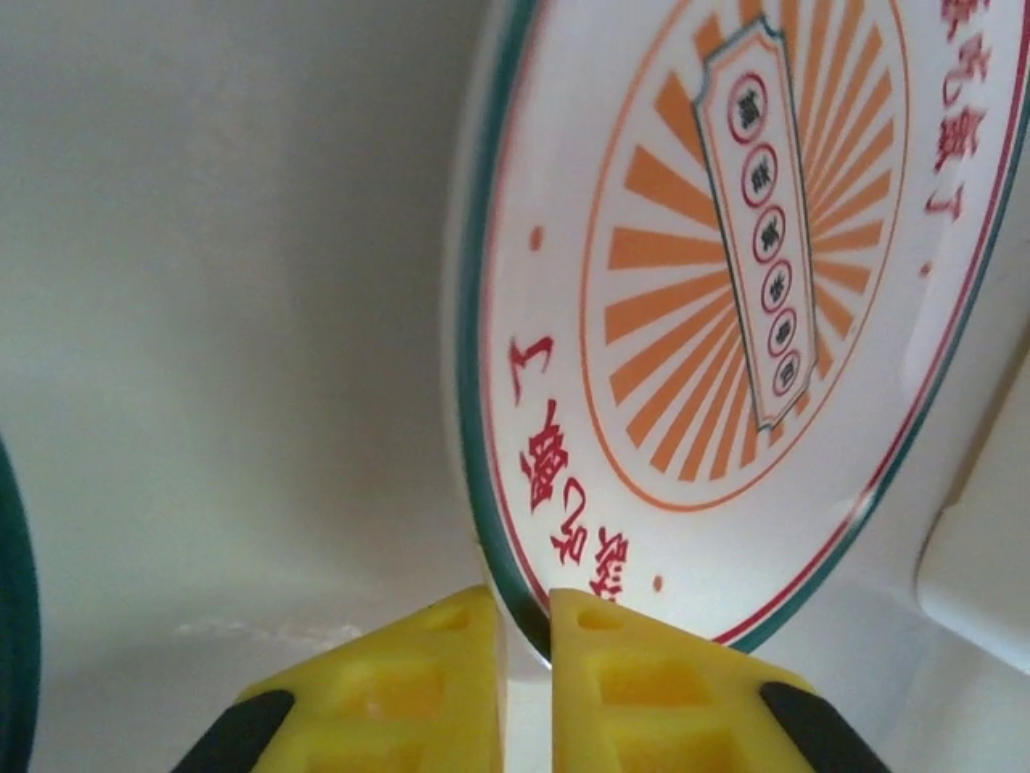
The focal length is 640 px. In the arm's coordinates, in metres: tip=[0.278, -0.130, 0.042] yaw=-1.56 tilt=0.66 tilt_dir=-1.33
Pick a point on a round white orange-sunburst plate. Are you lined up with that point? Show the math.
Round white orange-sunburst plate: at (731, 213)
Going straight down, the gripper lands at: (463, 567)
Offset right in the picture ≈ 0.059 m
Offset up in the picture ≈ 0.055 m
Picture right, in the arm's axes = (cos(yaw), sin(yaw)) = (cos(-1.56), sin(-1.56)) = (0.011, -1.000)
Picture up, in the arm's axes = (-sin(yaw), cos(yaw)) = (1.000, 0.011)
Move = offset right × picture right + offset up × picture up = 0.059 × (0.011, -1.000) + 0.055 × (1.000, 0.011) = (0.056, -0.058) m
Target = tip + move = (0.278, -0.130) + (0.056, -0.058) = (0.334, -0.188) m
Length of the move = √(0.056² + (-0.058)²) = 0.081 m
Lined up (within 0.02 m)? 0.081 ≥ 0.02, so no
